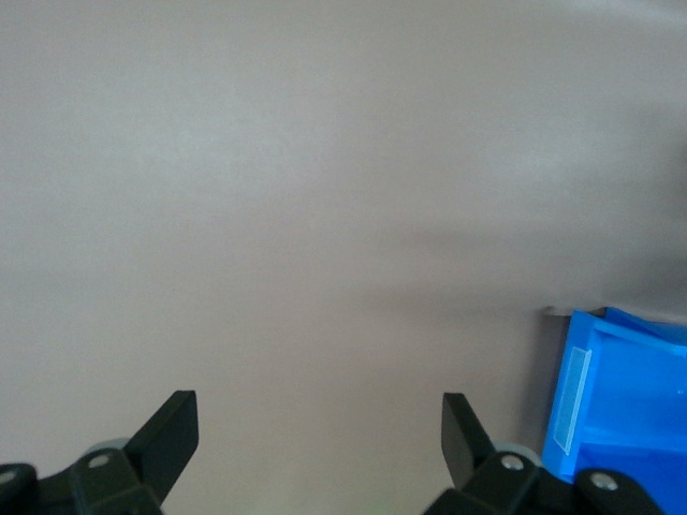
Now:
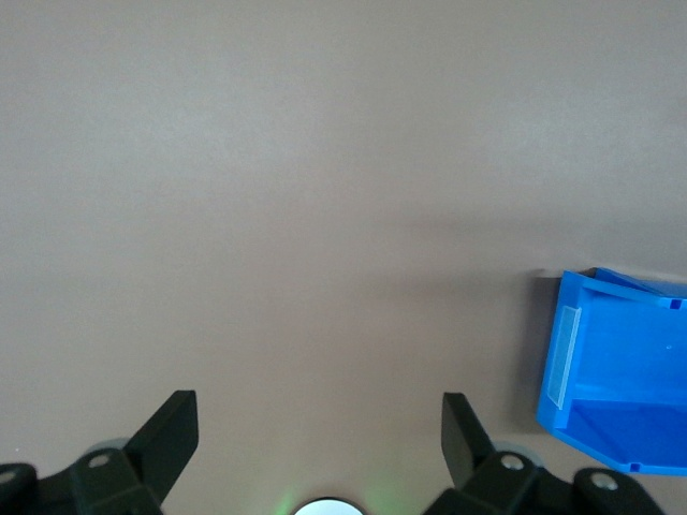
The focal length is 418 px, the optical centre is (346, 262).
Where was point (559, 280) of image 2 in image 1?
[568, 319]
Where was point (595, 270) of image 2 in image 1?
[605, 310]
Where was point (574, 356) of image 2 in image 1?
[583, 400]
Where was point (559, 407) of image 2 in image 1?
[566, 452]
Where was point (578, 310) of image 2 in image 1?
[587, 352]
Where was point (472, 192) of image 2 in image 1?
[481, 226]
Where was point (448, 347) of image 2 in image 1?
[451, 383]
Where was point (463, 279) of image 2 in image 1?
[469, 314]
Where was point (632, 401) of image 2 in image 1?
[642, 447]
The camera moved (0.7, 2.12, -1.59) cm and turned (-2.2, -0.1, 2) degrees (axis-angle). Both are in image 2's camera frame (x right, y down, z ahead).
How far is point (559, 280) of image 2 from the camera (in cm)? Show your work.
Match in image 1: (568, 319)
Lens distortion: small
Corrected for the turn = (568, 319) rotated by (2.2, 0.1, -2) degrees = (570, 295)
Parallax in y = 295 − 280 = 15 px
Pixels from centre = 295 − 262 = 33 px
Depth = (focal length × move down − pixels from centre × move ahead) / parallax = (418 × 2.12 − 33 × (-1.59)) / 15 = (886.16 − (-52.47)) / 15 = 938.63 / 15 = 62.6 cm
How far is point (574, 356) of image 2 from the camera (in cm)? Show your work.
Match in image 1: (583, 400)
Lens distortion: small
Corrected for the turn = (583, 400) rotated by (2.2, 0.1, -2) degrees = (586, 374)
Parallax in y = 374 − 356 = 18 px
Pixels from centre = 374 − 262 = 112 px
Depth = (focal length × move down − pixels from centre × move ahead) / parallax = (418 × 2.12 − 112 × (-1.59)) / 18 = (886.16 − (-178.08)) / 18 = 1064.24 / 18 = 59.1 cm
